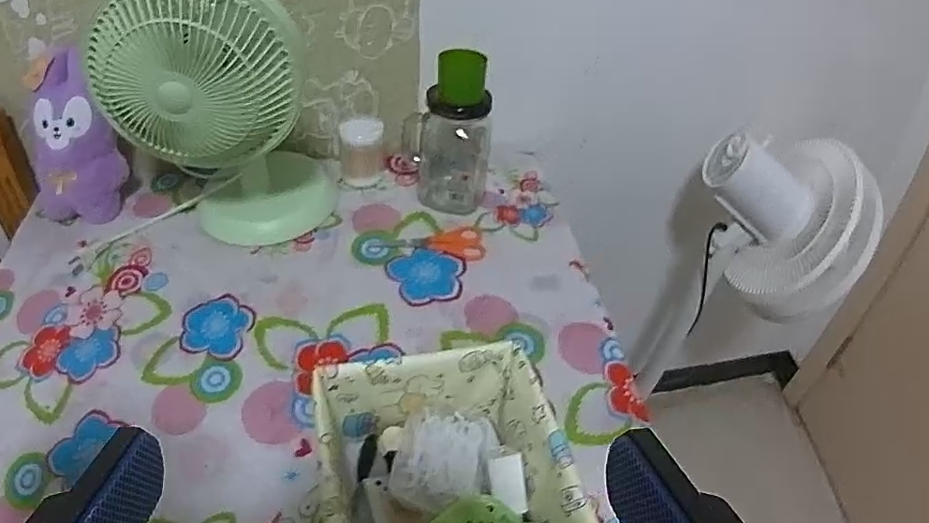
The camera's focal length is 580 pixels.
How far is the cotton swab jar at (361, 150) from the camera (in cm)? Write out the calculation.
Physical size: about 8.6 cm
Opposite edges: (360, 116), (363, 185)
Size in the image = sqrt((363 - 360)^2 + (185 - 116)^2) = 69 px
Distance = focal length * physical size / size in the image = 580 * 8.6 / 69 = 72.3 cm
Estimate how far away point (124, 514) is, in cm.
9.5
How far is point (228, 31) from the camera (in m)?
0.429
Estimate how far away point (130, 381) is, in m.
0.508
